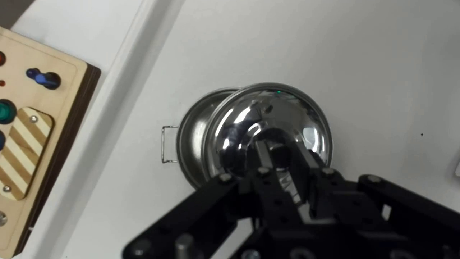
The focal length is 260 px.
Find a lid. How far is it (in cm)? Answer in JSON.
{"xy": [268, 112], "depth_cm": 18.6}
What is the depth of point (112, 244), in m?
0.271
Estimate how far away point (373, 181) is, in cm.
12.0
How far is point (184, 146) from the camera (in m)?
0.223
